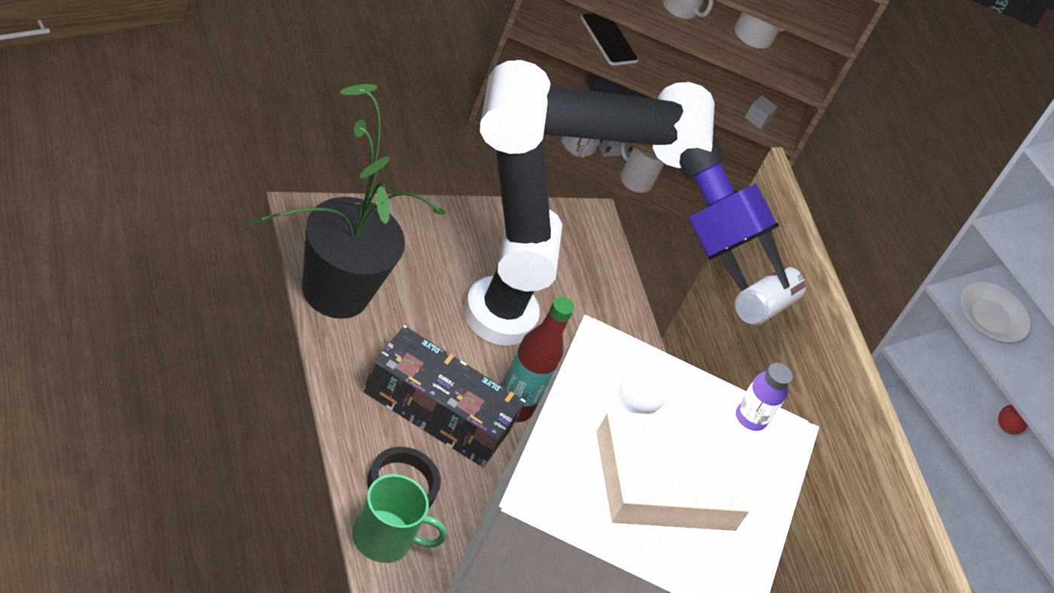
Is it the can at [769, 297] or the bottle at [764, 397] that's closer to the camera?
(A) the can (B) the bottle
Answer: B
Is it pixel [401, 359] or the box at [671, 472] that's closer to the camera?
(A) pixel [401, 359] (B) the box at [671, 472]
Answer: B
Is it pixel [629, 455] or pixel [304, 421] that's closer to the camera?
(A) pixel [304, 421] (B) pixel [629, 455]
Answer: B
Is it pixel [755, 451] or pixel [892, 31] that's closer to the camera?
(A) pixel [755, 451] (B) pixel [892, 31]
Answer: A
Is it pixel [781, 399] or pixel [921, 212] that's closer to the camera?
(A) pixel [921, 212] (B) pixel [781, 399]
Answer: B
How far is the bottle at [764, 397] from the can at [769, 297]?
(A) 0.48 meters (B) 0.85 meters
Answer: A
